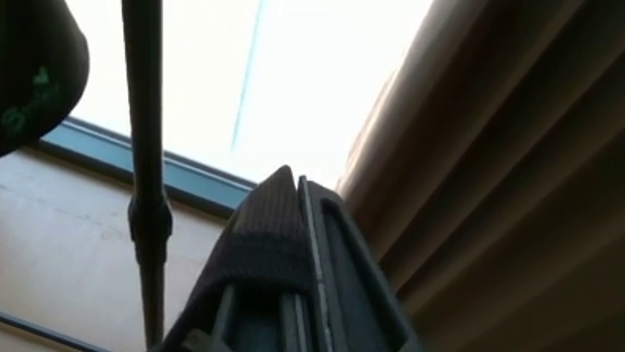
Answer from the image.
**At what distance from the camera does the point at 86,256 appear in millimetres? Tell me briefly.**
The point at 86,256 appears at a camera distance of 1148 millimeters.

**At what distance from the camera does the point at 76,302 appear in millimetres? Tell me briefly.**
The point at 76,302 appears at a camera distance of 1081 millimeters.

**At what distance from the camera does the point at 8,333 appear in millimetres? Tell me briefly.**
The point at 8,333 appears at a camera distance of 1002 millimeters.

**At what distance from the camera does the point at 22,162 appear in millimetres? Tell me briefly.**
The point at 22,162 appears at a camera distance of 1237 millimeters.

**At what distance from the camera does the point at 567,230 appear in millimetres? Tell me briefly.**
The point at 567,230 appears at a camera distance of 855 millimeters.

